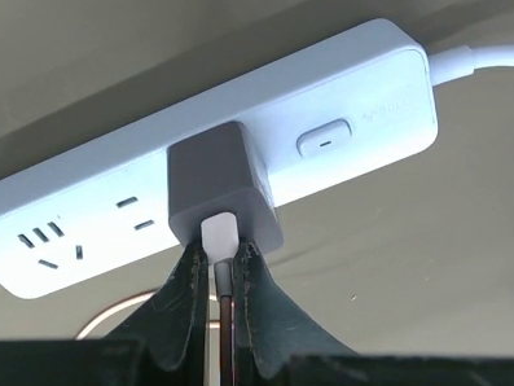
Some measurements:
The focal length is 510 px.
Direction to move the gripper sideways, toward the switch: right.
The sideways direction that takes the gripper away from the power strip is left.
